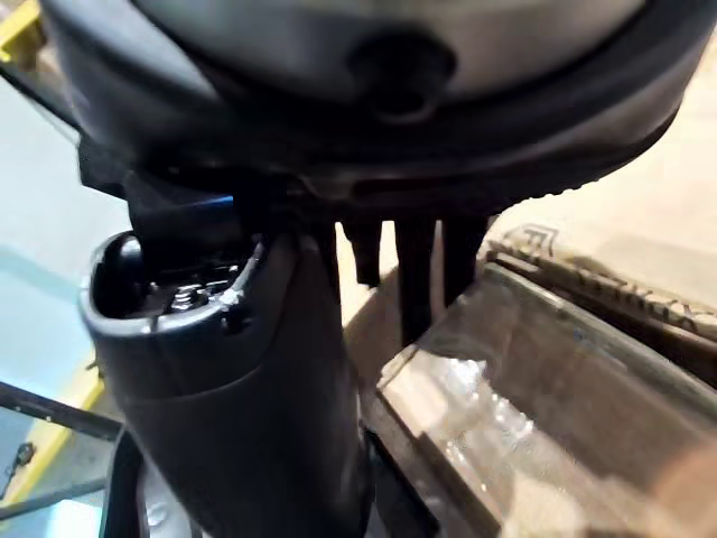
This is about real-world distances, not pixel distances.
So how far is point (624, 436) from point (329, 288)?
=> 3.0 inches
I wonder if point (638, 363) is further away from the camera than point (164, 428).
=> yes
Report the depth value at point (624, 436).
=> 3.1 inches
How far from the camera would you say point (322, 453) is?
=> 2.7 inches
